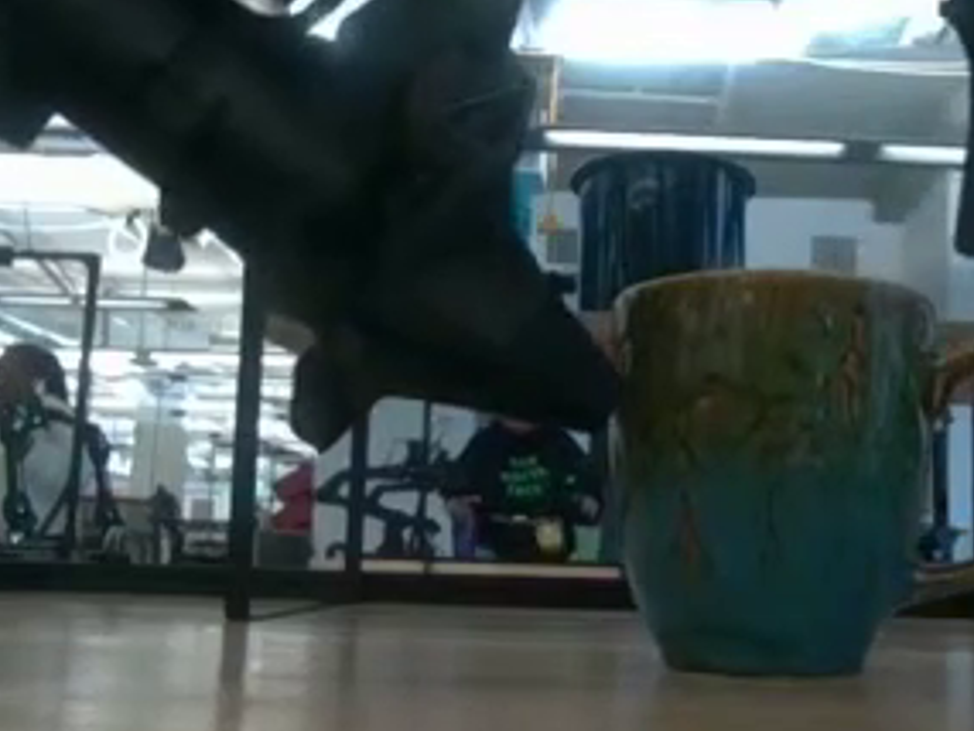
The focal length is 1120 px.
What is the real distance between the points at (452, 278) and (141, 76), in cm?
10.3
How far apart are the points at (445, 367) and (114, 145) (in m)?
0.117
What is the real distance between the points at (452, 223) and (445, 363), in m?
0.046
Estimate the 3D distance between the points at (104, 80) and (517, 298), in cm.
13.1
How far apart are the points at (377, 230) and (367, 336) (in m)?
0.035
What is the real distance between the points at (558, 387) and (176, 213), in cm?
12.8
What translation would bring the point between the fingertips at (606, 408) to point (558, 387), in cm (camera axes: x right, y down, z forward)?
-1.4, -0.6, -1.1
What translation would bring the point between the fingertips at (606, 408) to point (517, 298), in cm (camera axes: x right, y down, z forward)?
-2.5, -3.1, -1.3
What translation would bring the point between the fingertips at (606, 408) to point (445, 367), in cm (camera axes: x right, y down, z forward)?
-4.8, -1.2, -0.2
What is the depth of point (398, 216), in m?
0.303
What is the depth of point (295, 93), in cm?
31.9
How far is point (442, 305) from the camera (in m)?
0.305
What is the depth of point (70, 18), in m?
0.314
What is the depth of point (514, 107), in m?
0.371
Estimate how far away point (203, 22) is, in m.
0.320
